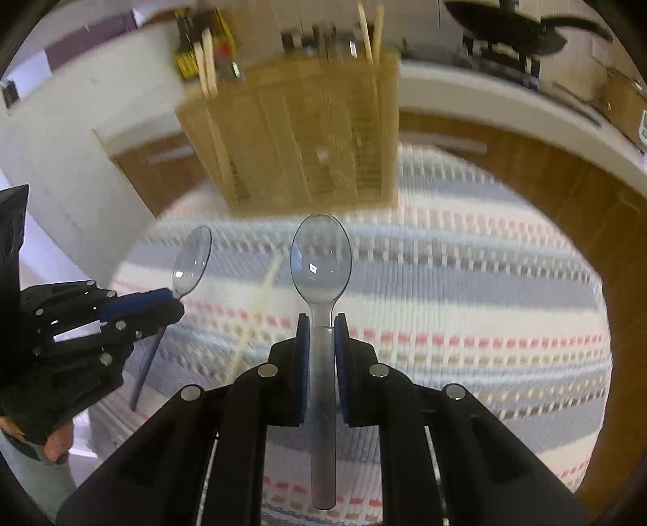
> What is the true 3D distance from the spot at pixel (x=341, y=126) to the wooden utensil holder located at (x=307, y=133)?
[A] 0.3 centimetres [B] 2.7 centimetres [C] 1.2 centimetres [D] 0.6 centimetres
[B] 2.7 centimetres
> Quick one: the wooden utensil holder located at (x=307, y=133) or the spot at pixel (x=407, y=403), which is farther out from the camera?
[A] the spot at pixel (x=407, y=403) [B] the wooden utensil holder located at (x=307, y=133)
[B] the wooden utensil holder located at (x=307, y=133)
> What is the true 3D distance from the spot at pixel (x=507, y=154) to the spot at pixel (x=407, y=403)?
[A] 18.2 centimetres [B] 169.0 centimetres [C] 80.4 centimetres [D] 38.2 centimetres
[D] 38.2 centimetres
> Camera-wise, the spot at pixel (x=264, y=247) or the spot at pixel (x=298, y=439), which is closer?
[A] the spot at pixel (x=264, y=247) [B] the spot at pixel (x=298, y=439)
[B] the spot at pixel (x=298, y=439)
> What's the distance to the spot at pixel (x=235, y=215) from the camera position?
[A] 46.5 centimetres [B] 81.2 centimetres [C] 26.6 centimetres [D] 141.9 centimetres
[C] 26.6 centimetres
